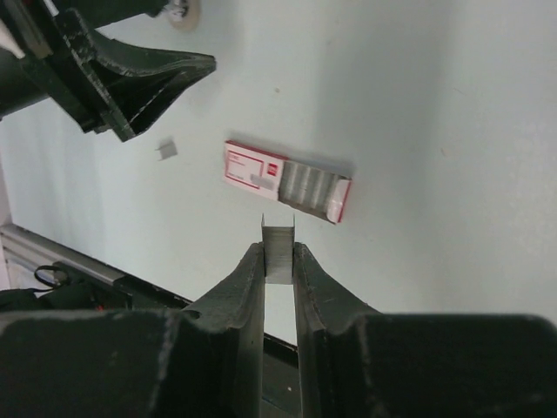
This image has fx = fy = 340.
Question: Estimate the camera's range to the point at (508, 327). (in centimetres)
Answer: 3.3 cm

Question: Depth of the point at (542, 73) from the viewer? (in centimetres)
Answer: 19.8 cm

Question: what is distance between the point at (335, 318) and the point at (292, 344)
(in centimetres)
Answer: 30.0 cm

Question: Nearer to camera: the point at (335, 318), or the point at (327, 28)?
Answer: the point at (335, 318)

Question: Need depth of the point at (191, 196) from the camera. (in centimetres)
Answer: 37.8 cm

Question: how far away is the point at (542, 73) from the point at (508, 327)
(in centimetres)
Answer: 23.0 cm

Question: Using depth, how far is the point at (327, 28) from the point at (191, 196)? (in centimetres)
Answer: 21.8 cm

